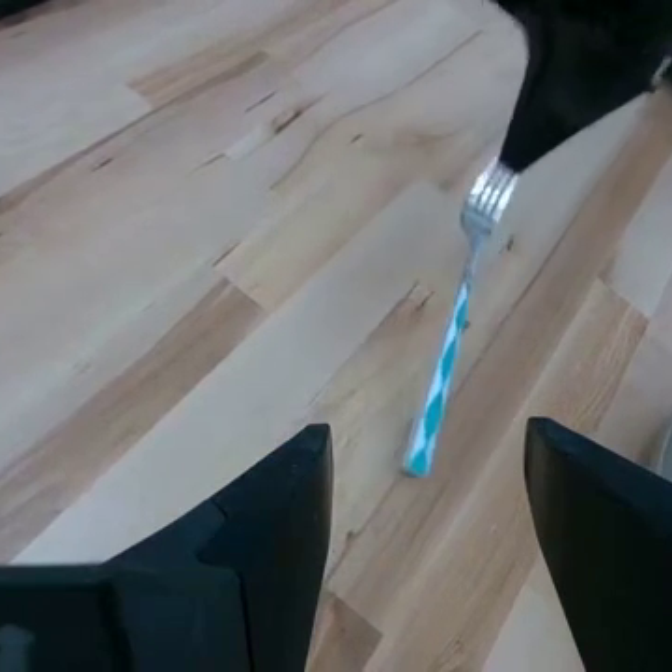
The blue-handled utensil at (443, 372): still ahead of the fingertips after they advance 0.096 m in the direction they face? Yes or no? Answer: Yes.
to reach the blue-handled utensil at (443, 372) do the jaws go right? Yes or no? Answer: Yes.
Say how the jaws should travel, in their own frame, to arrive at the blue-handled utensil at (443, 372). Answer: Right by 0.028 m; down by 0.067 m; forward by 0.197 m.
